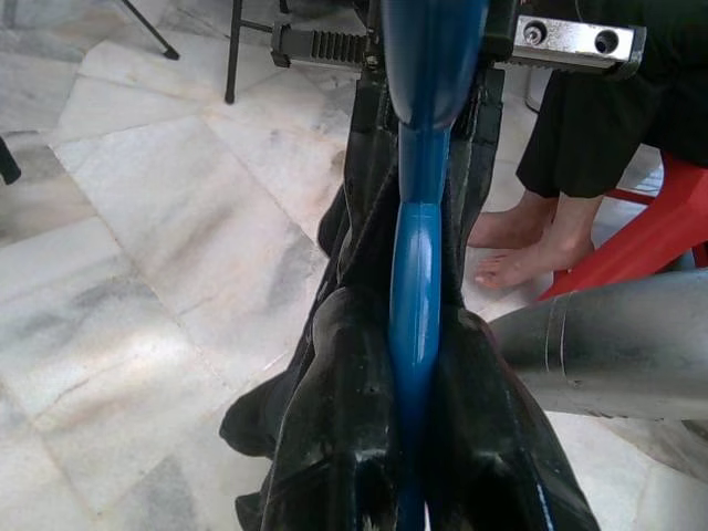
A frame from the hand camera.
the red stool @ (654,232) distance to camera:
28 inches
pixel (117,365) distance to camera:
32 inches
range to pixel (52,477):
28 inches
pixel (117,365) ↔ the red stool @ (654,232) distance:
37 inches
